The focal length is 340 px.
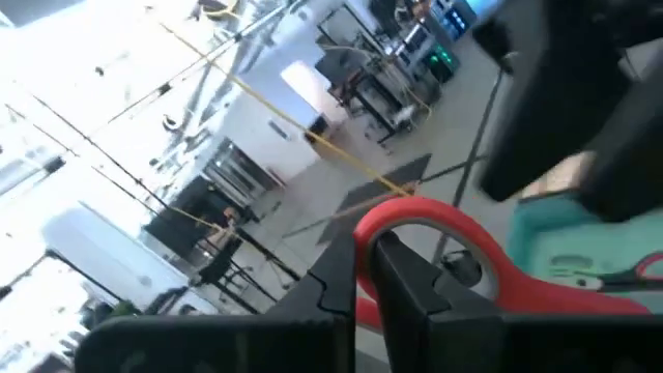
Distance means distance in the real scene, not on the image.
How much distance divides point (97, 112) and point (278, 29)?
2823 millimetres

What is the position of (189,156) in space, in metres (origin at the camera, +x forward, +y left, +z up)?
(4.754, 2.064, 0.467)

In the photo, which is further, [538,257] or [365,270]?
[538,257]

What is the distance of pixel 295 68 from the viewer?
5.392 metres

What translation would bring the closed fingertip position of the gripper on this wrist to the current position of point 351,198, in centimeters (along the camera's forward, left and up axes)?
(419.5, -21.5, -9.2)

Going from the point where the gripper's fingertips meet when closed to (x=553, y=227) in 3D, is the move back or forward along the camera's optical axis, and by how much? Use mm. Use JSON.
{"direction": "forward", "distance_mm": 446}

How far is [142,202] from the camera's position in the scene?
389.5 cm

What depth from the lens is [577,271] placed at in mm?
471

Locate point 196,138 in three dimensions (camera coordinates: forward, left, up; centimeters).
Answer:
(489.7, 201.9, 75.4)

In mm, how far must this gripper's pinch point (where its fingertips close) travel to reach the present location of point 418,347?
47

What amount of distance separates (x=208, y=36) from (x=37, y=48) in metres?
2.026

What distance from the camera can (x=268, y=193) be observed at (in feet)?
18.840

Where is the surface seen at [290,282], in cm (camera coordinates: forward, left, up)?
(354.6, 46.1, -97.9)

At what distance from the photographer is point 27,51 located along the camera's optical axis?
3.069m

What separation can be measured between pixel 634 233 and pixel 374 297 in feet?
1.770

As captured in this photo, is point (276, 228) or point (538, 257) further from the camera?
point (276, 228)

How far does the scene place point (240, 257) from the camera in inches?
171.55

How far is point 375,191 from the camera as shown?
391.7cm

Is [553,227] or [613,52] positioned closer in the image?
[613,52]

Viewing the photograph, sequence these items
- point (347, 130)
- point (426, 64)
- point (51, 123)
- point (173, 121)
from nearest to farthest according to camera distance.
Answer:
point (51, 123) → point (173, 121) → point (426, 64) → point (347, 130)

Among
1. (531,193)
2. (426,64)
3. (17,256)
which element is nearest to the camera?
(531,193)

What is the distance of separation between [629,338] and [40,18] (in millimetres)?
4310

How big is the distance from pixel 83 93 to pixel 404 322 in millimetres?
4648

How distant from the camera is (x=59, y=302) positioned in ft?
10.338

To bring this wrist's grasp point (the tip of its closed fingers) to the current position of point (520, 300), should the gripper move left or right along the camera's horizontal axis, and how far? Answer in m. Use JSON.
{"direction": "right", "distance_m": 0.048}

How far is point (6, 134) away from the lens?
3236 mm

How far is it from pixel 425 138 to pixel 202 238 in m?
2.745
